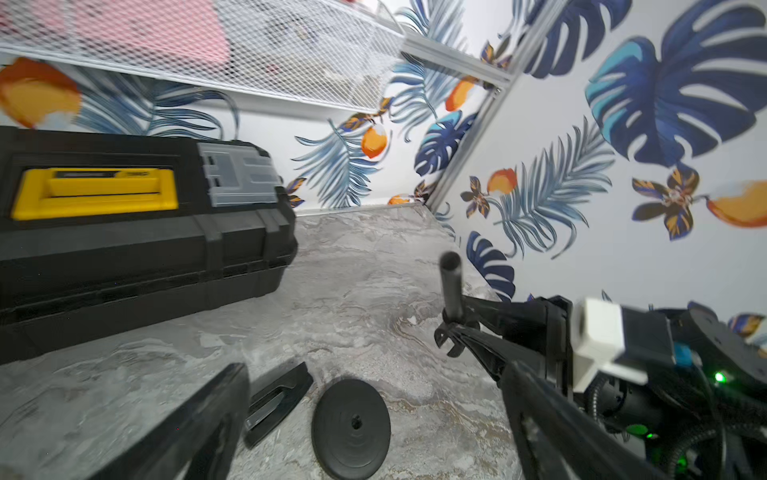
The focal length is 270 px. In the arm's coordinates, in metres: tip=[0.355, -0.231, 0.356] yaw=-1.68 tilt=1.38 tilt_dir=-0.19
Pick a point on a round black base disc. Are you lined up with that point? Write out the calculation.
Round black base disc: pixel (350, 424)
Where the gripper would land if it went straight down: below the picture
Gap right in the picture ~ 0.086 m
Gap up in the picture ~ 0.090 m
Picture right, in the arm's axes = (cos(yaw), sin(yaw)) = (cos(-1.68), sin(-1.68)) = (-0.109, -0.994)
Picture up, in the arm's axes = (-sin(yaw), cos(yaw)) = (0.994, -0.109)
Move = gap right * picture right + gap up * picture up = 0.086 * (-0.109, -0.994) + 0.090 * (0.994, -0.109) = (0.080, -0.095) m
Goal = tip + move = (0.355, -0.231) + (0.080, -0.095) = (0.435, -0.326) m
Length of the move = sqrt(0.080**2 + (-0.095)**2) = 0.124 m
Lined up (within 0.02 m)? 0.124 >= 0.02, so no
